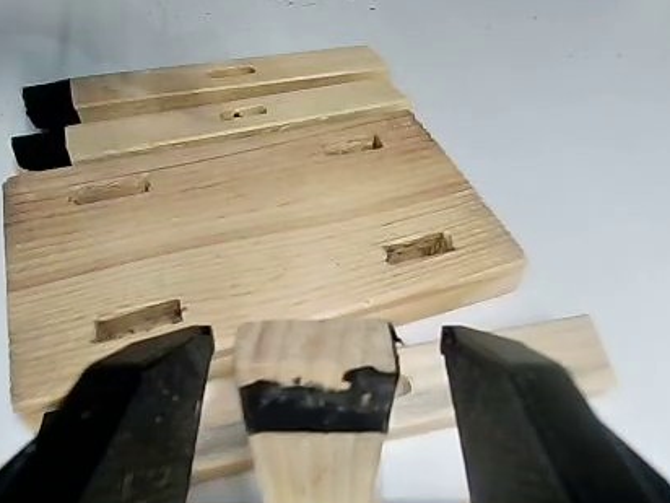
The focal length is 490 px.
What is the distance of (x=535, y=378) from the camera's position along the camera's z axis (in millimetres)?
69

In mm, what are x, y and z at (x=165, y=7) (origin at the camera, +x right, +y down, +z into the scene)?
(-138, -197, 434)

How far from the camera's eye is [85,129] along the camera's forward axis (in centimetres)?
29.9

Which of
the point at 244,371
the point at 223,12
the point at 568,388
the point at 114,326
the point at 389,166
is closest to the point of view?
the point at 568,388

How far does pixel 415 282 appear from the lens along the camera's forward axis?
229 mm

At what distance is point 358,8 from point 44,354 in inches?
14.98

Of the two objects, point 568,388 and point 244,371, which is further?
point 244,371

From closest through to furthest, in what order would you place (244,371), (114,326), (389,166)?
(244,371), (114,326), (389,166)

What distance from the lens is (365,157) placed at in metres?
0.286

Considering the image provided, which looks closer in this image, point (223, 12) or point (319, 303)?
point (319, 303)

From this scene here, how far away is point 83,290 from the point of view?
21.3 centimetres

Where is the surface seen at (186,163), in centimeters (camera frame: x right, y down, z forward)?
(-8.0, -4.6, 27.5)

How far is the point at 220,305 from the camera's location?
0.693ft

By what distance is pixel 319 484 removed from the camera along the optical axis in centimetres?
11.1

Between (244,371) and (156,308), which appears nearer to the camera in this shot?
(244,371)

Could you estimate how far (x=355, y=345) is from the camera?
0.317ft

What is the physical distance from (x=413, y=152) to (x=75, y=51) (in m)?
0.266

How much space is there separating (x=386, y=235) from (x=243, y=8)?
0.950 ft

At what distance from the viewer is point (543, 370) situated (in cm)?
7.1

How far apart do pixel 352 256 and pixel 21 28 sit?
0.343 metres

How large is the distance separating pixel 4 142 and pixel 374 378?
1.044 ft

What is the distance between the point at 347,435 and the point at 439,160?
0.698ft

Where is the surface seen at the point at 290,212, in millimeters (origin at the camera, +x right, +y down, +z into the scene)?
(-23, -19, 253)
